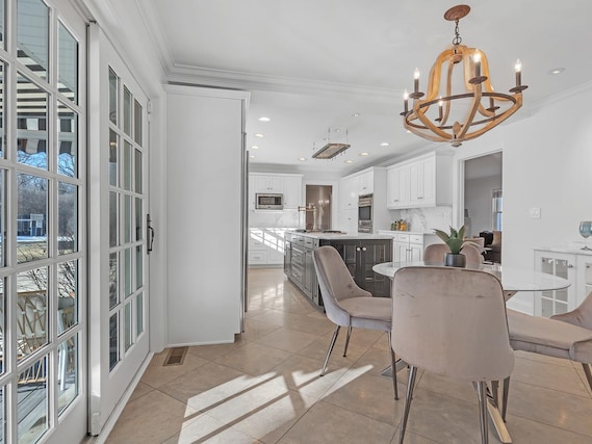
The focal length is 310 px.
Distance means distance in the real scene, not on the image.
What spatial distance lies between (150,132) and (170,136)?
0.56ft

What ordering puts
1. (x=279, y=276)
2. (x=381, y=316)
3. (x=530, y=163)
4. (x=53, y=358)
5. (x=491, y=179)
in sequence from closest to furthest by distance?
1. (x=53, y=358)
2. (x=381, y=316)
3. (x=530, y=163)
4. (x=279, y=276)
5. (x=491, y=179)

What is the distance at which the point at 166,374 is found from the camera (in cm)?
219

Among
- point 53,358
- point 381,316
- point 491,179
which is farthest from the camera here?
point 491,179

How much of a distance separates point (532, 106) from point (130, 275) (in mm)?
4326

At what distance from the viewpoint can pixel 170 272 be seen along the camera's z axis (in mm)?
2658

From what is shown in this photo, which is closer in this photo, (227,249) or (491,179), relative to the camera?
(227,249)

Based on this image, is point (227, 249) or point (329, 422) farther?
point (227, 249)

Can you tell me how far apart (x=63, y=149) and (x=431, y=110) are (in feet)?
12.1

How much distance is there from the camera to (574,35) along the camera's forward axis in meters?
2.21

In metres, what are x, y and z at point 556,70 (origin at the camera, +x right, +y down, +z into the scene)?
(2.28, -1.33, 2.72)

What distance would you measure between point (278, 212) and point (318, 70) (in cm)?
504

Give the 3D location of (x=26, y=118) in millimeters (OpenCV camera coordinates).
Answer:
(-936, -362, 1102)

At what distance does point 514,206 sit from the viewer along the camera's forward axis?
12.3 ft

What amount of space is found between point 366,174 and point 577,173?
404cm

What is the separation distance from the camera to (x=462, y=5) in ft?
6.16

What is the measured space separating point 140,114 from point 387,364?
2609 mm

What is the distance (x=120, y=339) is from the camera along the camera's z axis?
74.8 inches

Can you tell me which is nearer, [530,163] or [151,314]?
[151,314]

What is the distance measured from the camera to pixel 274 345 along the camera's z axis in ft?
8.93

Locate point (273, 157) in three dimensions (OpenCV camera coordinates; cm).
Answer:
(-48, -136, 662)

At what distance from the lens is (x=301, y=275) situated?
15.0 feet

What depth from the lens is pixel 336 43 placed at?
7.71 feet
